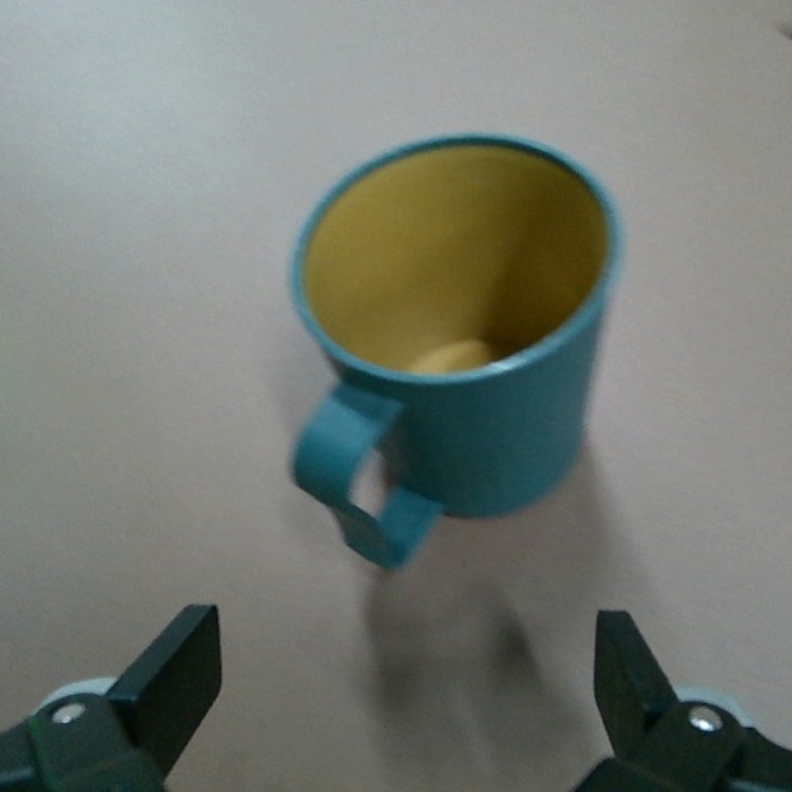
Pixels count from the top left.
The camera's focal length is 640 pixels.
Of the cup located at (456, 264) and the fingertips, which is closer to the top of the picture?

The cup located at (456, 264)

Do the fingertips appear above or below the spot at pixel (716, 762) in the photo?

Above

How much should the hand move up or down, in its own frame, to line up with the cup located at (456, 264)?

Up by 104 millimetres

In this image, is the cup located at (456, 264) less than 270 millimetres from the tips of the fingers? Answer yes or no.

Yes

